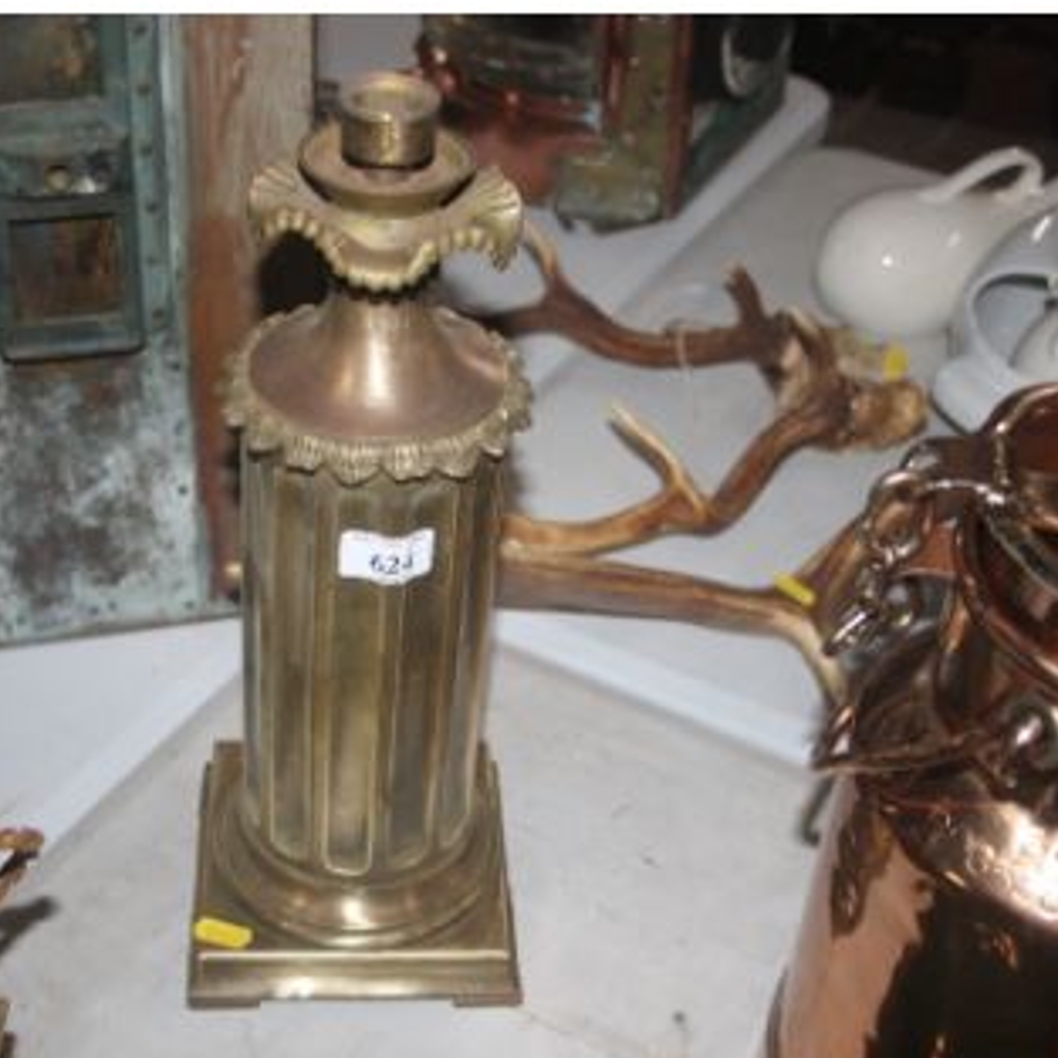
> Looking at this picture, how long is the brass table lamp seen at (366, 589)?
0.41 metres
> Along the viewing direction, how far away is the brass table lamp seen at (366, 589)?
1.26 metres
